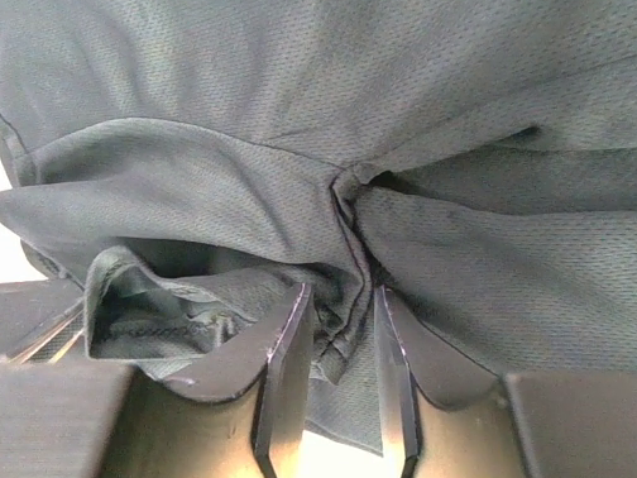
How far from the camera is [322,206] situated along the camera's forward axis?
13.8 centimetres

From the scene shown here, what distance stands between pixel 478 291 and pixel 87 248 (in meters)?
0.154

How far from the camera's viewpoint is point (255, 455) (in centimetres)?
6.6

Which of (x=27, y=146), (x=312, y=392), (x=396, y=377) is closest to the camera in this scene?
(x=396, y=377)

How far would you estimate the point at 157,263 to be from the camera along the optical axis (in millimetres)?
194

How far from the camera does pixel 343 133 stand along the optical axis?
126mm

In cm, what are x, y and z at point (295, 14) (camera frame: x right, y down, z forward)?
(-0.6, -5.4, 12.0)

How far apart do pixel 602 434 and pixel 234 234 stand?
137 millimetres

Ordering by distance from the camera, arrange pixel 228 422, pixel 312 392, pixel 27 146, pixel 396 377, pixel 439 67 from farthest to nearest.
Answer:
pixel 27 146, pixel 312 392, pixel 439 67, pixel 396 377, pixel 228 422

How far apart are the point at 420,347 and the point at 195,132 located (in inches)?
3.98

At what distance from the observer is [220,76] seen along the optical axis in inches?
5.66

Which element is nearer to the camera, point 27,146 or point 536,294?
point 536,294

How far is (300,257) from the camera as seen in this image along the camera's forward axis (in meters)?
0.151

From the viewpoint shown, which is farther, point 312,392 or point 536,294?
point 312,392

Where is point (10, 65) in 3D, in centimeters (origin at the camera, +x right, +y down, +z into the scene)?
(-12.4, -7.0, 20.7)

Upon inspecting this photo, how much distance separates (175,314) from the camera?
206 millimetres

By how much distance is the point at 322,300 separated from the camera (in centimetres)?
15.7

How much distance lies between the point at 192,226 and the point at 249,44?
0.063 meters

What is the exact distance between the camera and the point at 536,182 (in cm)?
11.1

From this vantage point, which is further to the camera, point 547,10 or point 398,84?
point 398,84

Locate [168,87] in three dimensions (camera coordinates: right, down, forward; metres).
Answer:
(-0.047, -0.047, 0.158)

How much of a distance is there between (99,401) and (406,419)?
0.050 metres

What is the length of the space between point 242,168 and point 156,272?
0.066m
